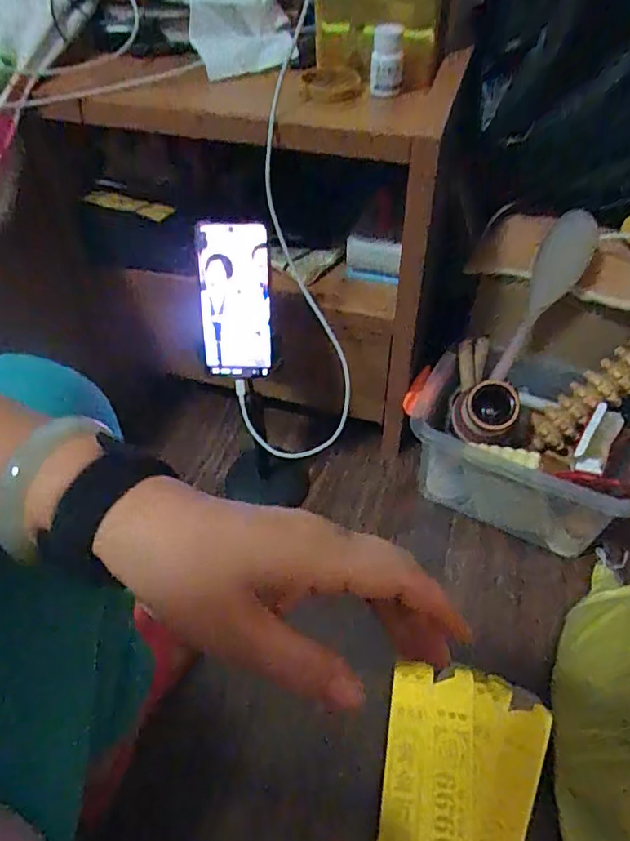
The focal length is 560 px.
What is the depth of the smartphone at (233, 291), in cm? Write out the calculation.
Opposite edges: (230, 222), (240, 378)
Real size across the line of sight: about 16.2 cm
Size in the image = sqrt((240 - 230)^2 + (378 - 222)^2) = 156 px
Depth = focal length * real size / size in the image = 560 * 16.2 / 156 = 58.2 cm
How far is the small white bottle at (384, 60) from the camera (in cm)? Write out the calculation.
Opposite edges: (388, 23), (385, 97)
Real size across the line of sight: about 7.0 cm
Size in the image = sqrt((388 - 385)^2 + (97 - 23)^2) = 74 px
Depth = focal length * real size / size in the image = 560 * 7.0 / 74 = 53.0 cm
